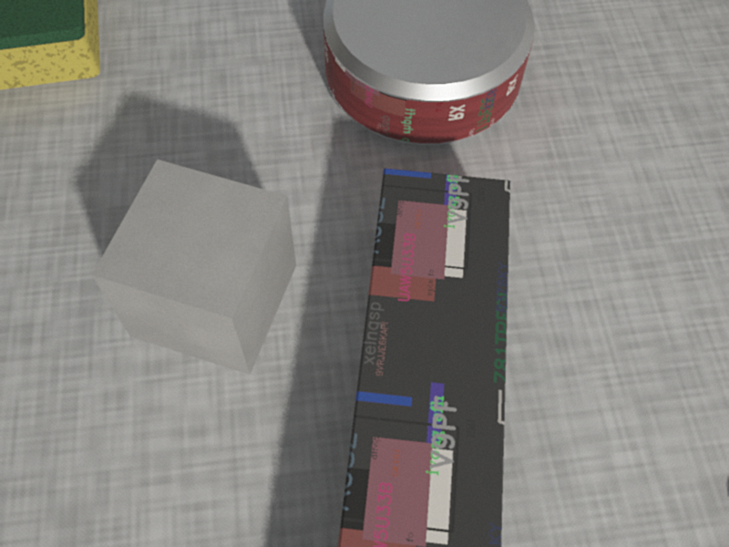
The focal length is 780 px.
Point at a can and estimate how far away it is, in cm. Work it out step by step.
Location: (426, 64)
Opposite edges: (325, 72), (524, 72)
Size in pixels = 524 - 325 = 199 px
Real size ≈ 8.0 cm
Depth = focal length * real size / size in pixels = 780 * 8.0 / 199 = 31.4 cm
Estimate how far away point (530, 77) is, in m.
0.339
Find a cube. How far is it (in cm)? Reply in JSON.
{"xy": [200, 265], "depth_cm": 23.9}
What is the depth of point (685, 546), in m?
0.246
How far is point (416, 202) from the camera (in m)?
0.265
